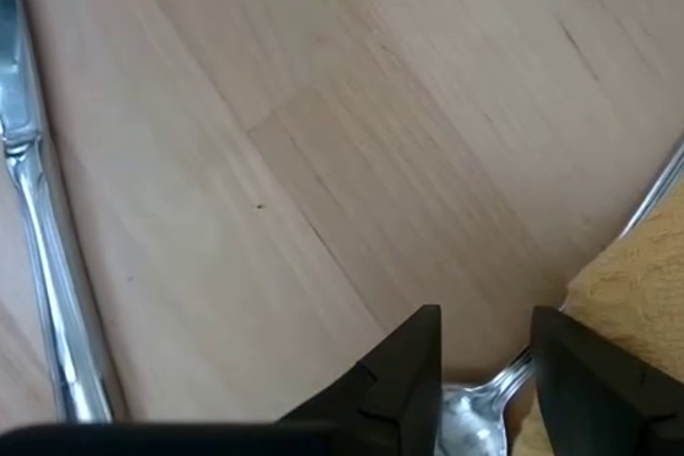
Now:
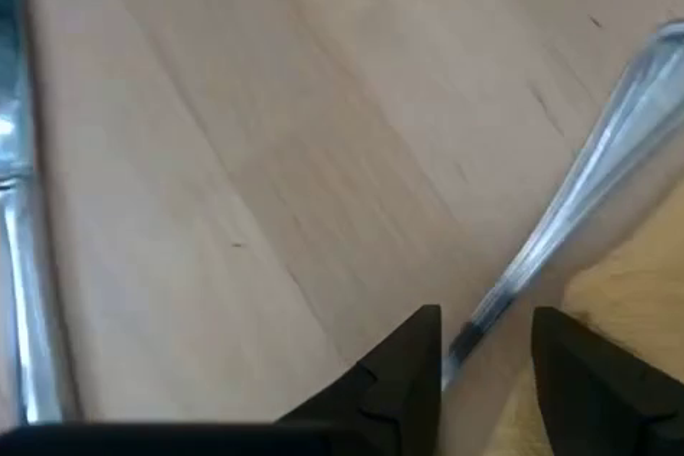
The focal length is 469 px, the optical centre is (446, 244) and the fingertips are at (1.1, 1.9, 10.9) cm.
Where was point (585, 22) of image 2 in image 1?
out of view
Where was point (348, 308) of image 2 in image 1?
[379, 268]
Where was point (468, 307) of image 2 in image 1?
[506, 271]
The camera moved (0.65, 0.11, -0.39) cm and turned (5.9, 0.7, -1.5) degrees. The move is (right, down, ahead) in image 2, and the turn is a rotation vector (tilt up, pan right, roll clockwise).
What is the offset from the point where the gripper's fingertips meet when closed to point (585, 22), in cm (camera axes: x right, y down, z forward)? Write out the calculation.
Same point in image 1: out of view, so can't triangulate
Estimated depth ≈ 12.1 cm
Right of the camera = (x − centre x) × depth / focal length = (585 − 446) × 12.1 / 469 = 3.6 cm
Down from the camera = (y − centre y) × depth / focal length = (22 − 244) × 12.1 / 469 = -5.7 cm
Offset = (right, down, depth) − fingertips = (3.6, -5.7, 12.1) − (1.1, 1.9, 10.9) = (2.5, -7.6, 1.2) cm
Between the fingers? no
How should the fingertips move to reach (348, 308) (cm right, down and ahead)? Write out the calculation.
Same point in image 1: (379, 268)
Lens distortion: small
Corrected for the turn = (379, 268) rotated by (-5.9, -0.7, 1.5) degrees = (371, 315)
Parallax in x = 371 − 348 = 23 px
Pixels from centre = 371 − 446 = -75 px
Depth = (focal length × move right − pixels from centre × move ahead) / parallax = (469 × 0.65 − (-75) × (-0.39)) / 23 = (304.85 − 29.25) / 23 = 275.6 / 23 = 12.0 cm
Right of the camera = (x − centre x) × depth / focal length = (348 − 446) × 12.0 / 469 = -2.5 cm
Down from the camera = (y − centre y) × depth / focal length = (308 − 244) × 12.0 / 469 = 1.6 cm
Offset = (right, down, depth) − fingertips = (-2.5, 1.6, 12.0) − (1.1, 1.9, 10.9) = (-3.6, -0.3, 1.1) cm
Between the fingers? maybe
